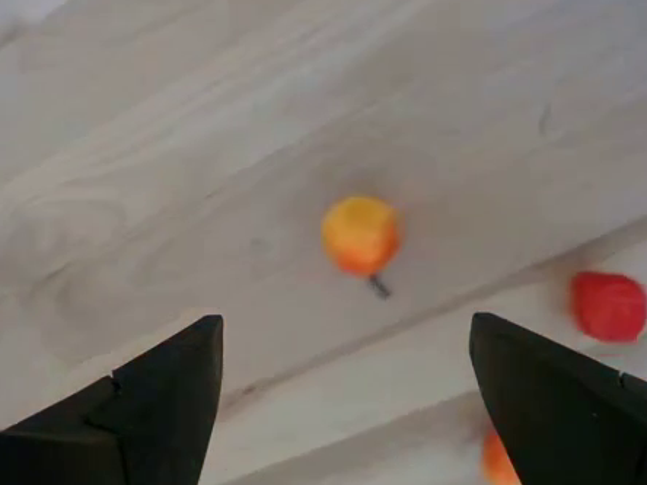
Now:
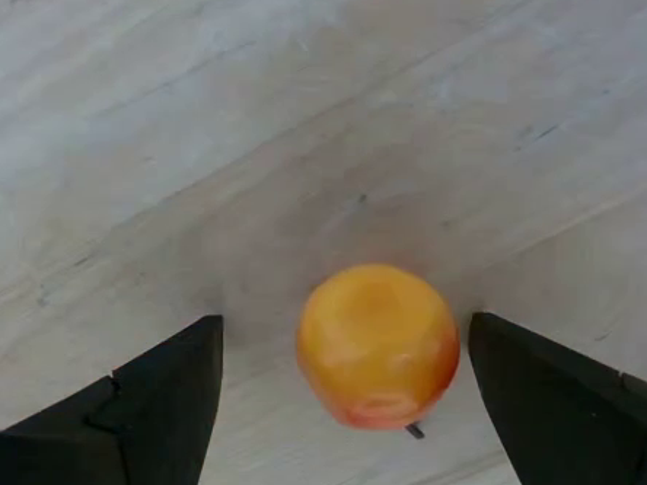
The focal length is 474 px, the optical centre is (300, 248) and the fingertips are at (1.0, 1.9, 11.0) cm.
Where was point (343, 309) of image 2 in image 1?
[342, 219]
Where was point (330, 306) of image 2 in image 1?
[336, 217]
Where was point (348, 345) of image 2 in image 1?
[345, 235]
